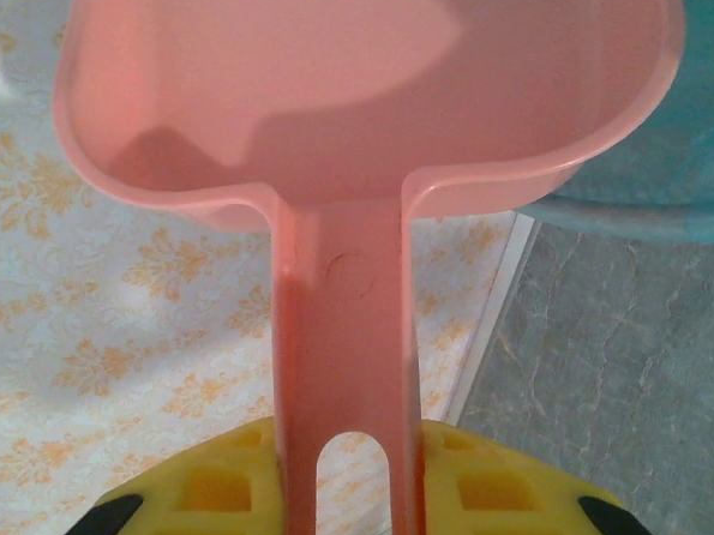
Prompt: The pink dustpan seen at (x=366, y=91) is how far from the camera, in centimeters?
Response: Roughly 12.5 centimeters from the viewpoint.

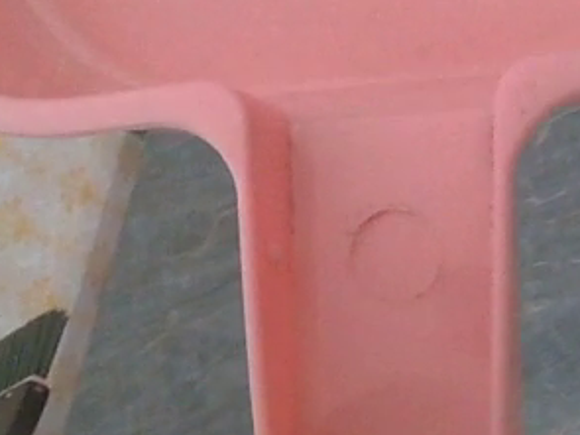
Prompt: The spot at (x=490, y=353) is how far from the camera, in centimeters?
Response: Roughly 7.3 centimeters from the viewpoint.

